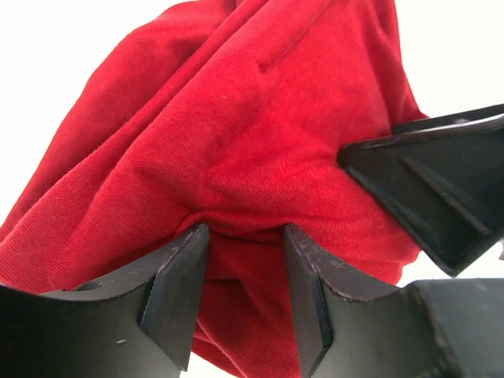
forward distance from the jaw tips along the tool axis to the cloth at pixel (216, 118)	0.7 inches
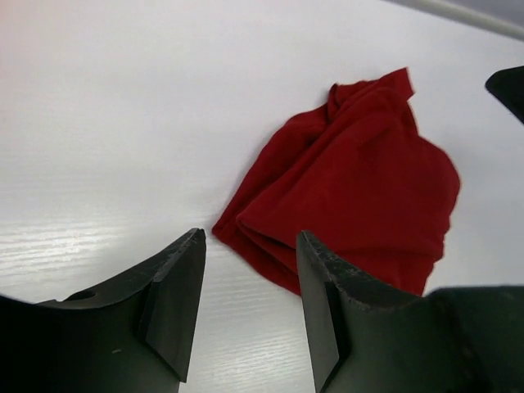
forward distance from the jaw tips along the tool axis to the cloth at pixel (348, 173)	4.0 inches
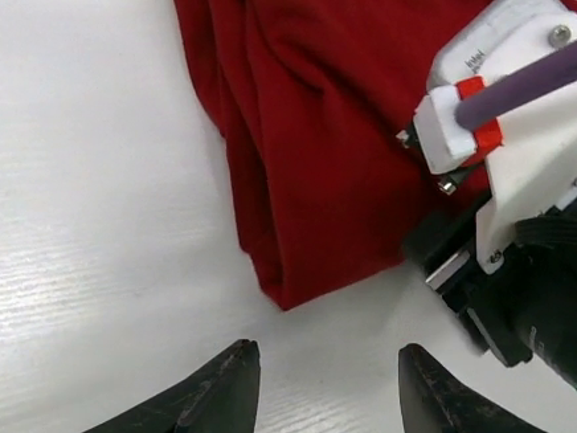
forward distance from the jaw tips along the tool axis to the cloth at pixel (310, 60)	5.8 inches
